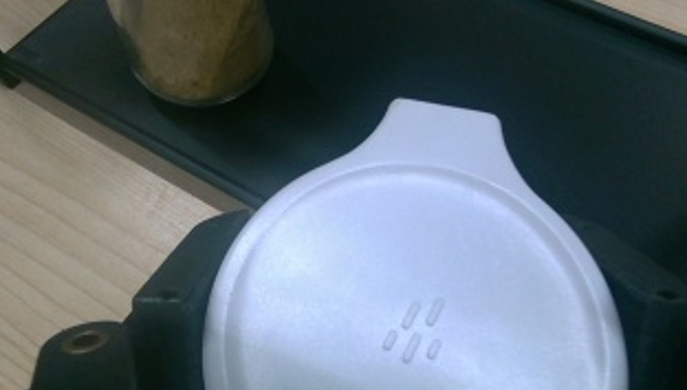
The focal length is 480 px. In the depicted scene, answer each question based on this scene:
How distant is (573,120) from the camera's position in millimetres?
243

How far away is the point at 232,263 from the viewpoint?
0.080 meters

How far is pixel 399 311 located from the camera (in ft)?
0.250

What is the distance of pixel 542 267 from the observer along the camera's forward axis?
0.252 feet

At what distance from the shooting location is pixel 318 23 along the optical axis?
10.66 inches

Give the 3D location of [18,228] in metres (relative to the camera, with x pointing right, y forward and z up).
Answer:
(-0.153, 0.226, -0.016)

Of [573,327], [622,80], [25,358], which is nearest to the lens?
[573,327]

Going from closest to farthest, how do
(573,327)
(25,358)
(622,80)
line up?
(573,327)
(25,358)
(622,80)

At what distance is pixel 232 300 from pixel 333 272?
0.017m

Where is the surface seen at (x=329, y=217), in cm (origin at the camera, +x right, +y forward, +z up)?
(-0.2, 8.3, -0.4)

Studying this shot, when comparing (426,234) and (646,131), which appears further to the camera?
(646,131)

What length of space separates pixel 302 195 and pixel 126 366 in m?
0.038

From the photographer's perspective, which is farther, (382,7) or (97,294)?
(382,7)

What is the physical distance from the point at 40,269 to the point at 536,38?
27.6 cm

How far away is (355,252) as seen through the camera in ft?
0.264

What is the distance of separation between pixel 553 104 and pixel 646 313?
0.198 m

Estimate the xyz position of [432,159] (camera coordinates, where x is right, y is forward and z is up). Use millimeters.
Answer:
(17, 91, 7)

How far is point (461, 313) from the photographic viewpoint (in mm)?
76

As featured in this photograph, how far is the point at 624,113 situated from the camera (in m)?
0.245

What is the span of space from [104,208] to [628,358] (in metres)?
0.225

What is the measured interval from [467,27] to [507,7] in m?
0.028

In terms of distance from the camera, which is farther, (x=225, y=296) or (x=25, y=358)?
(x=25, y=358)

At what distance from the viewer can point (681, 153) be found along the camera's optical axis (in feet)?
0.769
